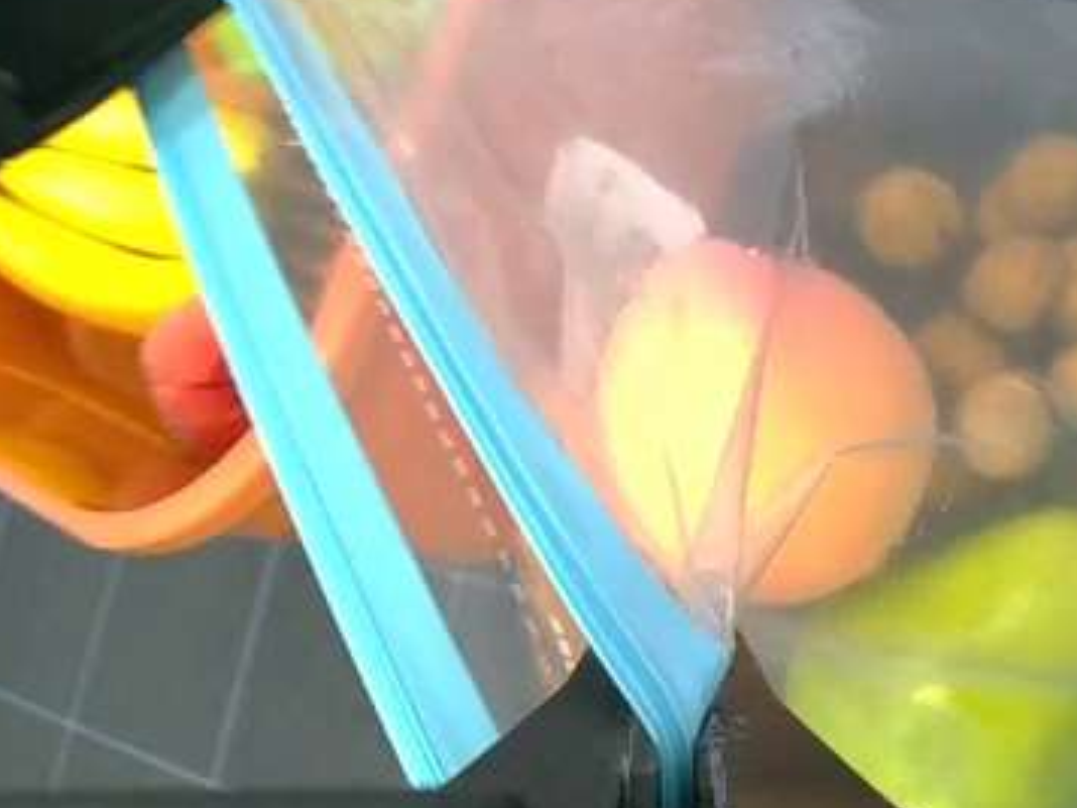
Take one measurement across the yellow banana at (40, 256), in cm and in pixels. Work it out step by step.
Real size ≈ 3.6 cm
Opposite edges: (27, 293), (55, 219)
Size in the image = sqrt((55 - 27)^2 + (293 - 219)^2) = 79 px
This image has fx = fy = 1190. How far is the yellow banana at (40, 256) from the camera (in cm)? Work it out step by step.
Depth = focal length * real size / size in the image = 1190 * 3.6 / 79 = 54.2 cm
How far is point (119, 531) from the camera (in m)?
0.29
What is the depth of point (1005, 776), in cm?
26.8
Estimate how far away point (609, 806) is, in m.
0.08
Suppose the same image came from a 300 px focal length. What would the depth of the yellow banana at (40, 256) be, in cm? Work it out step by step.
Depth = focal length * real size / size in the image = 300 * 3.6 / 79 = 13.7 cm
